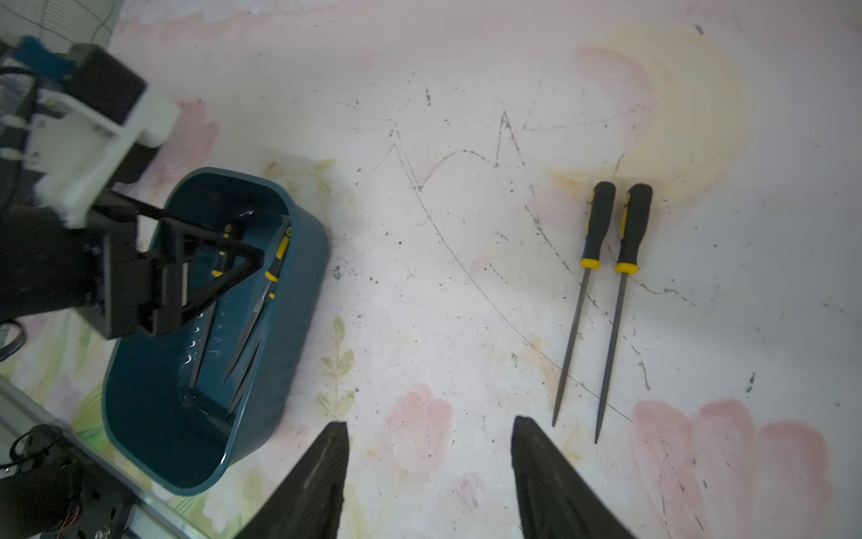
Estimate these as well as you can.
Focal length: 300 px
Lining the jaws up with the black-and-yellow-handled steel file at pixel (639, 199) requires a translation of 6 in to the right and 1 in up.
Looking down the gripper's axis, the fingertips are behind the black-and-yellow-handled steel file at pixel (639, 199) by 6 in.
